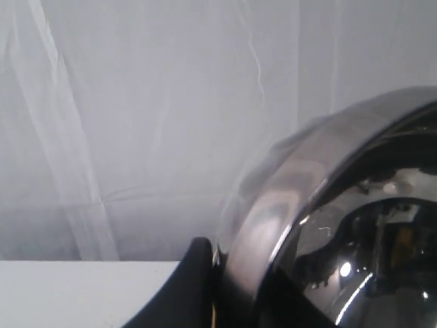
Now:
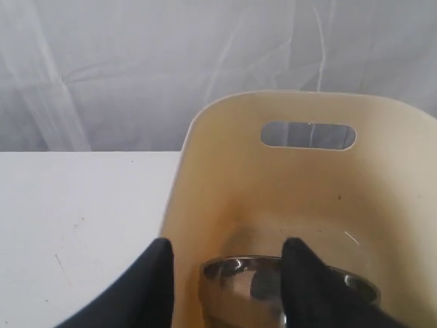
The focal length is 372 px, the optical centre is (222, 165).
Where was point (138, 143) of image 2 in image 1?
[160, 252]
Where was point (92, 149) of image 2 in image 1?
[119, 257]
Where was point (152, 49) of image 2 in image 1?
[179, 176]
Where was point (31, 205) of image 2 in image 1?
[66, 315]
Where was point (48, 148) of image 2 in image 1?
[81, 256]
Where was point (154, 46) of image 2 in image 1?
[181, 174]
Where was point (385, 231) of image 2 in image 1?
out of view
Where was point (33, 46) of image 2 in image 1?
[81, 174]
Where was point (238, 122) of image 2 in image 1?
hidden
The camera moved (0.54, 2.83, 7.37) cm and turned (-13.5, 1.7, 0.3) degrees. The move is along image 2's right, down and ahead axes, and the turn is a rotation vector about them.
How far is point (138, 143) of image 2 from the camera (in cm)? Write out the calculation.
Same point in image 1: (160, 252)
Lens distortion: small
Corrected for the turn = (160, 252) rotated by (13.5, -1.7, -0.3) degrees = (151, 163)
Disparity in y = 163 − 143 = 20 px
Pixels from centre = 163 − 165 = -2 px
Depth = (focal length × move down − pixels from centre × move ahead) / disparity = (372 × 2.83 − (-2) × 7.37) / 20 = (1052.76 − (-14.74)) / 20 = 1067.5 / 20 = 53.4 cm
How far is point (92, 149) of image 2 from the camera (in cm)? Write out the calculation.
Same point in image 1: (119, 257)
Lens distortion: small
Corrected for the turn = (119, 257) rotated by (13.5, -1.7, -0.3) degrees = (110, 168)
Disparity in y = 168 − 149 = 19 px
Pixels from centre = 168 − 165 = 3 px
Depth = (focal length × move down − pixels from centre × move ahead) / disparity = (372 × 2.83 − 3 × 7.37) / 19 = (1052.76 − 22.11) / 19 = 1030.65 / 19 = 54.2 cm
